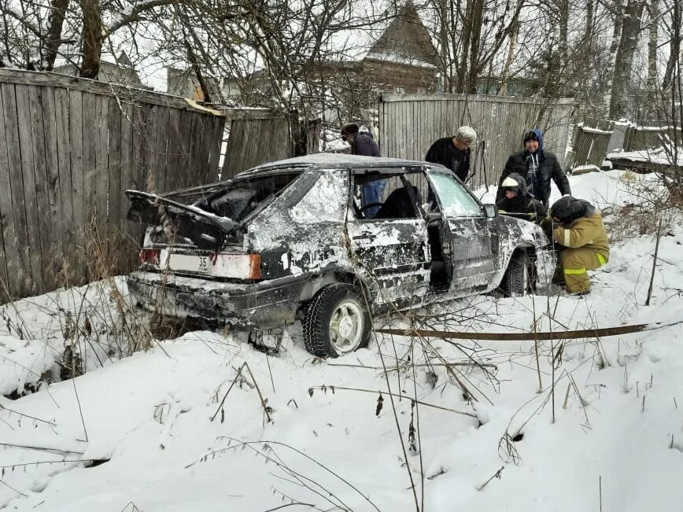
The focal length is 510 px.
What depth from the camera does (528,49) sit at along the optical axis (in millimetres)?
13507

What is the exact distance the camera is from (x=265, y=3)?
589 centimetres

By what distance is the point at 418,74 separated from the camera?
16497 mm

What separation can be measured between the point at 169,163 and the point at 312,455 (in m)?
4.33

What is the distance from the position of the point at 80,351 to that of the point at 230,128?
3.89 m

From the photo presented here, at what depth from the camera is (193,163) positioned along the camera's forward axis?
20.0 ft

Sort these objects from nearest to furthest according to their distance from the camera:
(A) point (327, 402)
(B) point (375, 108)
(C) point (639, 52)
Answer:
(A) point (327, 402) → (B) point (375, 108) → (C) point (639, 52)

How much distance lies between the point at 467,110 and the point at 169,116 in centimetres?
642

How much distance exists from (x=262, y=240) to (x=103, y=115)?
2924mm

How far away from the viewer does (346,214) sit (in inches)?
148

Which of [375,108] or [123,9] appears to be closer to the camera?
[123,9]

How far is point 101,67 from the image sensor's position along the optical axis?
6.50 metres

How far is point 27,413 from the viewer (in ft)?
8.40

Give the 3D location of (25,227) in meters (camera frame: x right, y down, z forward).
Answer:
(-2.93, -0.26, 4.57)

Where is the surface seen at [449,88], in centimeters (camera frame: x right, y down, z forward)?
(261, -407, 1259)

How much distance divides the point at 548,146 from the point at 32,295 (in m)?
12.0

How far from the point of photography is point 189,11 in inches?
224

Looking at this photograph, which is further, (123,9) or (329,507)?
(123,9)

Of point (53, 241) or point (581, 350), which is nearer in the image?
point (581, 350)

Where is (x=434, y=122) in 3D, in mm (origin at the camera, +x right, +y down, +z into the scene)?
(1684, -2435, 9421)

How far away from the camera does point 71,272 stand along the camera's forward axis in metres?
4.87

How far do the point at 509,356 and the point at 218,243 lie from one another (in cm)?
202

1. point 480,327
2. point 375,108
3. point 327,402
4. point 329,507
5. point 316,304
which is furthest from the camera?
point 375,108
